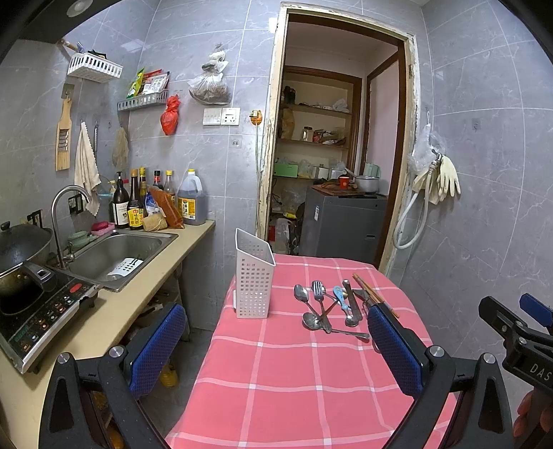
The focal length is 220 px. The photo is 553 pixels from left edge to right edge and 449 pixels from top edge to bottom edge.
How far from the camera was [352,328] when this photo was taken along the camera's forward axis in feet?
1.383

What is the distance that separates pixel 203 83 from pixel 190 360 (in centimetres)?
140.6

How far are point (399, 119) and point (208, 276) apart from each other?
1380mm

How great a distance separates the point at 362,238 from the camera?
147.8 centimetres

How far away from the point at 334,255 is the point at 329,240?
0.123 meters

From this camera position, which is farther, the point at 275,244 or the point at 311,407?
the point at 275,244

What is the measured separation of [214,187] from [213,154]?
156 mm

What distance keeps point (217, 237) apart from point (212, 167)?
350 mm

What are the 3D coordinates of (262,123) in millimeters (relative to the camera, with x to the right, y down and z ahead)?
(-63, -461, 926)

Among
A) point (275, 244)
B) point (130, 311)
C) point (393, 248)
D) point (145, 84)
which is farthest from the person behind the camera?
point (275, 244)

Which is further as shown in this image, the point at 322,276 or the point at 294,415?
the point at 322,276

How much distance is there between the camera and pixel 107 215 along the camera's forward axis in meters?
0.835

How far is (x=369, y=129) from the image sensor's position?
184.8 cm

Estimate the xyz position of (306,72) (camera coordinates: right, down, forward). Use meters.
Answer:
(0.303, -1.577, 1.864)

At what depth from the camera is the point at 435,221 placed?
87.6cm

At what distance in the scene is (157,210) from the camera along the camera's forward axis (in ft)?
2.903

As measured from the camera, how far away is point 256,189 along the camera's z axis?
1.015 metres

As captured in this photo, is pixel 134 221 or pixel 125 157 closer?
pixel 134 221

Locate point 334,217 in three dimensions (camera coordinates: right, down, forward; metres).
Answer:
(0.382, -0.048, 1.412)

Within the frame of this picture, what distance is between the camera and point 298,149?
2.252 metres

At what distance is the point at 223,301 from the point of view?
1.190 metres

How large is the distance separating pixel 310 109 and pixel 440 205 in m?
1.724

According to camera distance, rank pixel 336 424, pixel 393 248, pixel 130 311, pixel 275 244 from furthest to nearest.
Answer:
pixel 275 244
pixel 393 248
pixel 130 311
pixel 336 424
